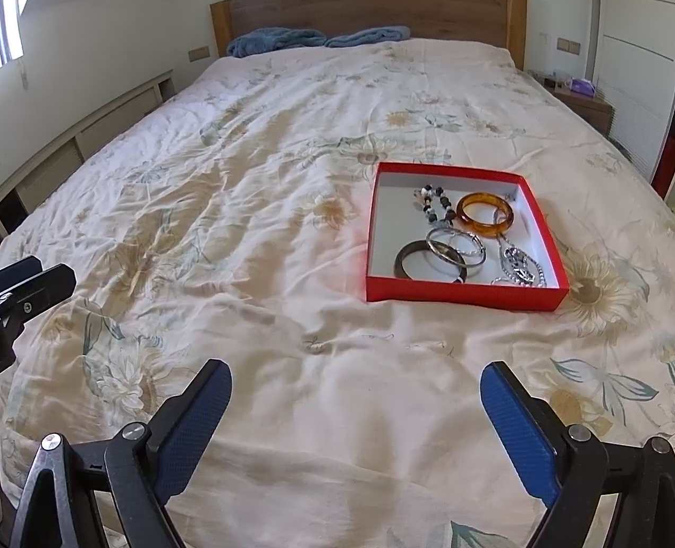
Q: Does point [196, 39] appear deeper in the image than point [483, 334]? Answer yes or no.
A: Yes.
Q: distance camera point [614, 412]
A: Approximately 19.0 cm.
Q: Work out how far point [595, 393] is from the camera's viewpoint.
A: 21.0 cm or so.
Q: I want to know how far point [370, 410] is from the camera.
A: 23.2 cm.
Q: Point [503, 311] is how far from the camera?
A: Maybe 28.4 cm.
Q: Estimate how far from the lens point [554, 237] is.
A: Roughly 34.8 cm.
Q: Please give distance of point [595, 393] from point [503, 311].
A: Roughly 12.4 cm.
